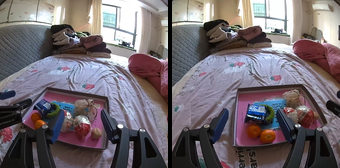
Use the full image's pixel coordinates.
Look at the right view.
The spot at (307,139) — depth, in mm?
56

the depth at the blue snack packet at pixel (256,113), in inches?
8.1

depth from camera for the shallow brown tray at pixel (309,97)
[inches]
11.1

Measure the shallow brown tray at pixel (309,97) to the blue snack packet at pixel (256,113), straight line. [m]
0.241

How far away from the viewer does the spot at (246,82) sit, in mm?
394

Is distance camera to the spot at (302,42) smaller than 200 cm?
yes

